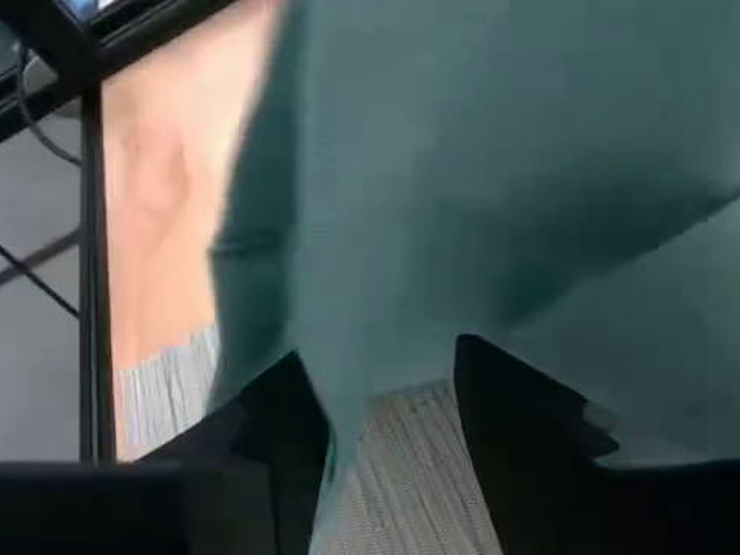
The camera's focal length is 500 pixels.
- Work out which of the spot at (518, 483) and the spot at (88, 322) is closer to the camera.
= spot at (518, 483)
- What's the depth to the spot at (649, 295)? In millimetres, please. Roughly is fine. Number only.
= 172
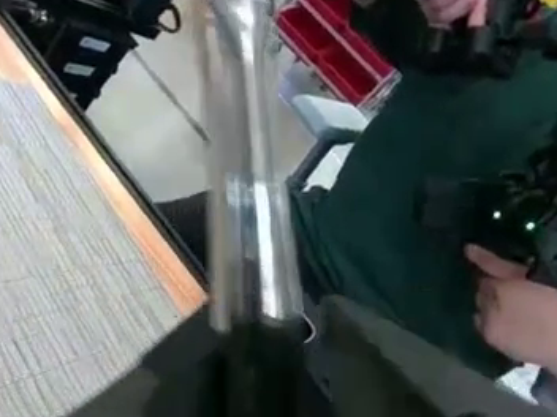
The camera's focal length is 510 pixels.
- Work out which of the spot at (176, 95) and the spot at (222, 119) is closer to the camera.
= spot at (222, 119)
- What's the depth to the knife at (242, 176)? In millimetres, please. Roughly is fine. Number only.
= 88
